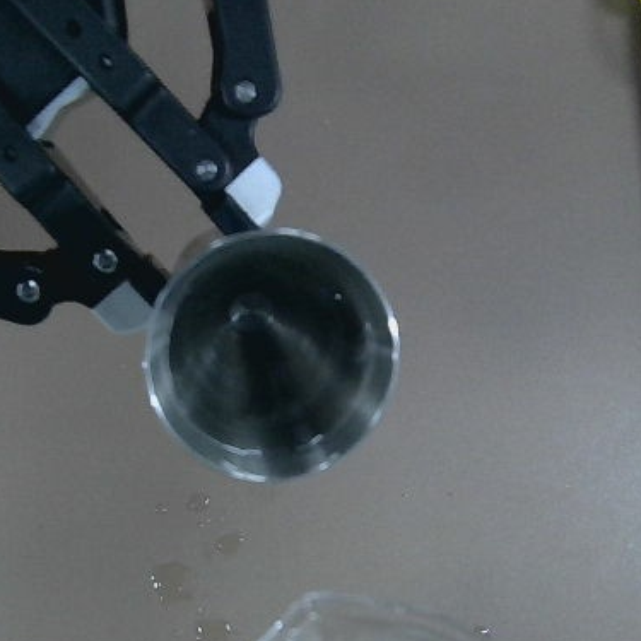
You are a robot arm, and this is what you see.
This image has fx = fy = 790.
Q: Grasp planning: width of the metal jigger?
(A) 0.044 meters
(B) 0.081 meters
A: A
Q: Range to the metal jigger?
(A) 0.095 meters
(B) 0.168 meters
(C) 0.054 meters
A: B
